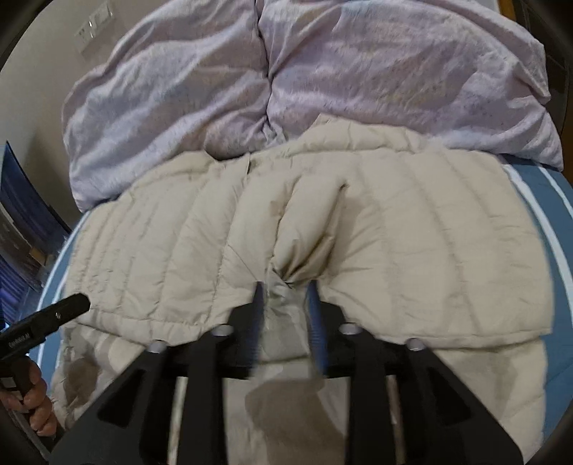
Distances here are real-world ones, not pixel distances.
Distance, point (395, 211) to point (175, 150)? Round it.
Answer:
34 centimeters
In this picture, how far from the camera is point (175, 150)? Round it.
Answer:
32 centimeters
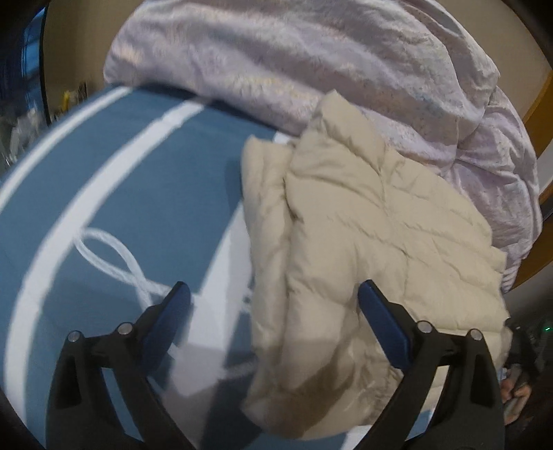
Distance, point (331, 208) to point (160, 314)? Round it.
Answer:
11 centimeters
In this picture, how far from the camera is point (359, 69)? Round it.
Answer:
20 centimeters
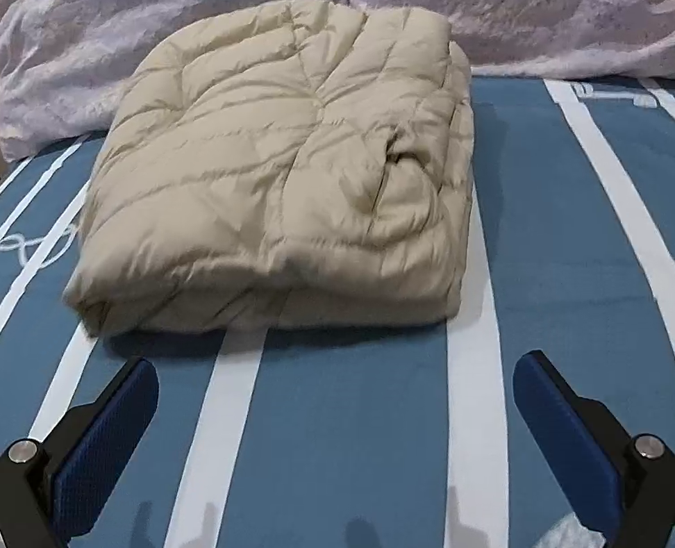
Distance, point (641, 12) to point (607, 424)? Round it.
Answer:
47 centimeters
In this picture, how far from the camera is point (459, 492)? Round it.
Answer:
17 centimeters
